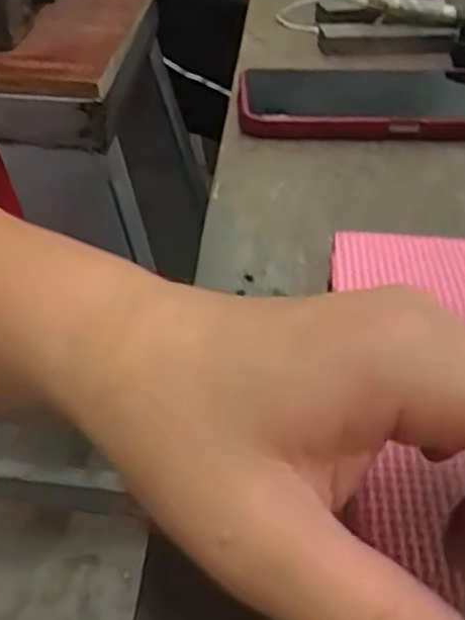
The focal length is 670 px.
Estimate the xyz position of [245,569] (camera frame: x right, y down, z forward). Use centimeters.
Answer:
(0.2, 4.9, 13.4)

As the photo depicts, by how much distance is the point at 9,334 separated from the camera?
0.190m

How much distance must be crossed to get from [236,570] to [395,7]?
489 millimetres

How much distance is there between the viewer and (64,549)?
97.7cm

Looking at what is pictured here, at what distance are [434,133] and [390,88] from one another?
55 millimetres

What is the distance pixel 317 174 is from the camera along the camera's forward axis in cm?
37.9

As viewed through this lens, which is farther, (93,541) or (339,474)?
(93,541)

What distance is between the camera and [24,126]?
58.1cm

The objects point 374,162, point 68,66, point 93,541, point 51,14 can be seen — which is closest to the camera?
point 374,162

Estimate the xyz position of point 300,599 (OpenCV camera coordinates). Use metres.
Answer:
(0.013, 0.053, 0.131)

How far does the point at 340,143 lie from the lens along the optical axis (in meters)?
0.405

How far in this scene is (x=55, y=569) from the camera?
37.22 inches

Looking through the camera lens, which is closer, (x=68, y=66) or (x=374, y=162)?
(x=374, y=162)

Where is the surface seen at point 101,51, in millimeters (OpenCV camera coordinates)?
(-122, -240, 598)

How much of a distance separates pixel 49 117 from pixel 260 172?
278 mm

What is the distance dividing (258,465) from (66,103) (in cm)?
48.7

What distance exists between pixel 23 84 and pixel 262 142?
0.844ft

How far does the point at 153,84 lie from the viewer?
2.627 ft

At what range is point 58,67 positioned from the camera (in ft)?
1.826

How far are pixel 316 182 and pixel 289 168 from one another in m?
0.018

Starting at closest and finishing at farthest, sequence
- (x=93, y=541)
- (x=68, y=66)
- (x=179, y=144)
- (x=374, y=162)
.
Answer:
(x=374, y=162) < (x=68, y=66) < (x=179, y=144) < (x=93, y=541)

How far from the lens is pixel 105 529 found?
977 millimetres

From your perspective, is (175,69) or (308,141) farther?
(175,69)
